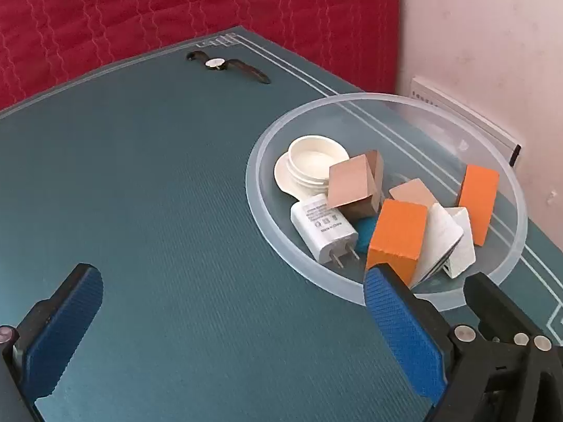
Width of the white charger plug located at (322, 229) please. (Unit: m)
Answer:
0.03 m or so.
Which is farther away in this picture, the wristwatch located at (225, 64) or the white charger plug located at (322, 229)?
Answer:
The wristwatch, it's more distant.
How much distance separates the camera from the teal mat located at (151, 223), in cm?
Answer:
25 cm, roughly.
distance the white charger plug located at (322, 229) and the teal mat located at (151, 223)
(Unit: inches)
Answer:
I get 5 in.
